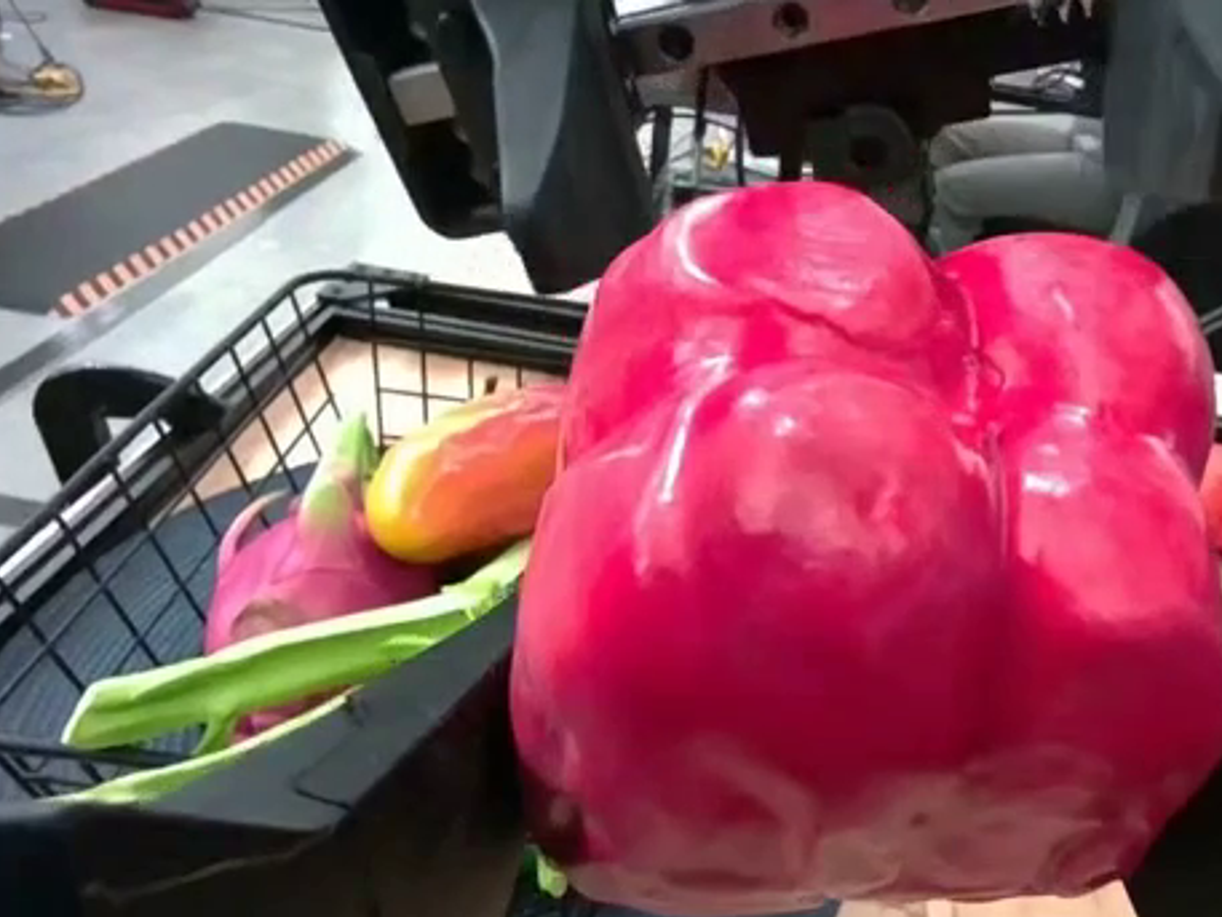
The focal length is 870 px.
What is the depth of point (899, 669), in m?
0.065
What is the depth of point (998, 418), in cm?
7.3
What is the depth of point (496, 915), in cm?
8.6
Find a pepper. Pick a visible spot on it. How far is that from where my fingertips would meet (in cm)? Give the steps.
Where the fingertips would meet: at (823, 639), depth ≈ 11.0 cm
Pepper: at (878, 656), depth ≈ 6.4 cm
Ahead = object depth - fingertip depth = 6.4 - 11.0 = -4.6 cm
Right of the fingertips ≈ 0.0 cm
Down from the fingertips ≈ -0.7 cm
Total distance = √(ahead² + right² + down²) = √((-4.6)² + 0.0² + (-0.7)²) = 4.7 cm
